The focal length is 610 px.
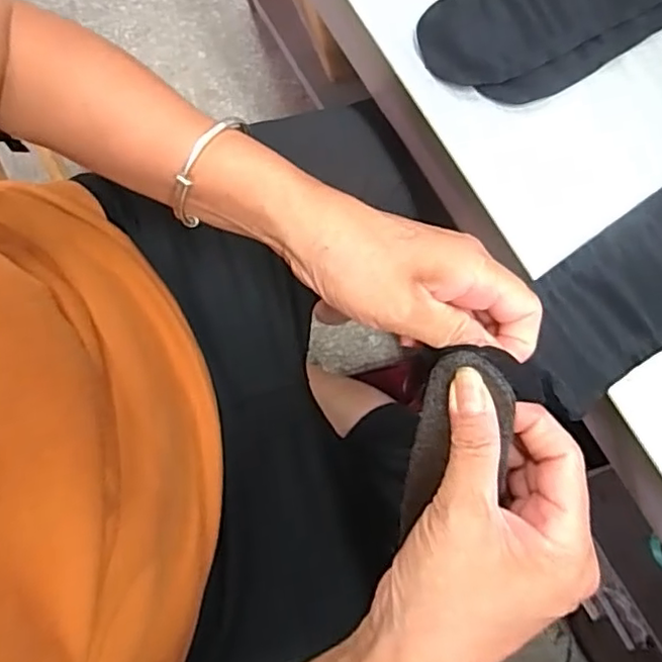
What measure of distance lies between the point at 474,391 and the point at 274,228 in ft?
0.392

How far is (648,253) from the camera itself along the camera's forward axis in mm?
334

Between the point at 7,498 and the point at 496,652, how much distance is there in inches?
8.06

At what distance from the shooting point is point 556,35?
328 mm

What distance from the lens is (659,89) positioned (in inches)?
12.97

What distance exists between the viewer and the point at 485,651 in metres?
0.266

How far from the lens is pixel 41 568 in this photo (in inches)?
11.58

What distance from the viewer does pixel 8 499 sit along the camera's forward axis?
0.285 m

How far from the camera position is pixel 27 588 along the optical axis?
28.7 cm

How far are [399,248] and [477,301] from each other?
0.048 m

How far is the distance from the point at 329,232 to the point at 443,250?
0.173 feet

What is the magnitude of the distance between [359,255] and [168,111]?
0.127 m

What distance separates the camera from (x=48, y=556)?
0.297m

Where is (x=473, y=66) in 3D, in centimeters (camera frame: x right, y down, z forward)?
(8.6, -16.1, 33.4)

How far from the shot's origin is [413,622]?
27.0 centimetres

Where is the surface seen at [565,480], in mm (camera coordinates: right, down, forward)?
(103, 59, 280)

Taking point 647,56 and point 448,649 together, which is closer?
point 448,649

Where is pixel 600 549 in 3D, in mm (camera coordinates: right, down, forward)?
(366, 271, 885)

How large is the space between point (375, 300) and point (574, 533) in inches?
4.89
